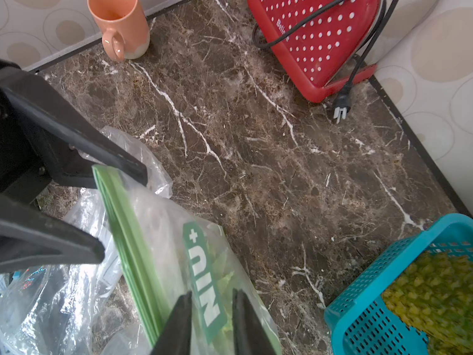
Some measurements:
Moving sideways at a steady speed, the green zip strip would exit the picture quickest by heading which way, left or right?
left
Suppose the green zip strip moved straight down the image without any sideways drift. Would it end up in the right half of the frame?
no
